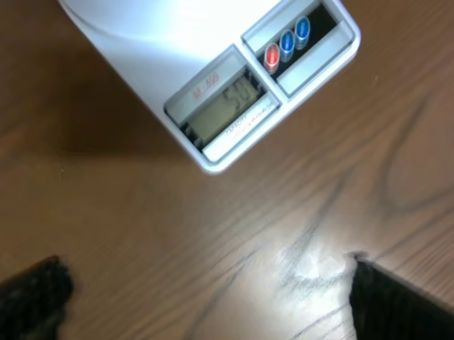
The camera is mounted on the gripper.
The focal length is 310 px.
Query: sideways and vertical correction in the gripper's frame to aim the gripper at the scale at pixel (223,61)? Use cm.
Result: You'd move 0.8 centimetres right and 4.6 centimetres up.
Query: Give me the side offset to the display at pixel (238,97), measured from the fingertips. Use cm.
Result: Roughly 1.9 centimetres right.
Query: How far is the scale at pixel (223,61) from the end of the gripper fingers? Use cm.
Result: 16.3 centimetres away.
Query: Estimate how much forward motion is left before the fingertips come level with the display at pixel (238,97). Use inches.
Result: 5.9 inches more.
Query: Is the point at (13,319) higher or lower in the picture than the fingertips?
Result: The point at (13,319) is lower in the picture.
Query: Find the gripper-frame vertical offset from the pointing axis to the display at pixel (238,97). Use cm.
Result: It's 2.2 centimetres up.
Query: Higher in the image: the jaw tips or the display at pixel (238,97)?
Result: The display at pixel (238,97) is higher in the image.
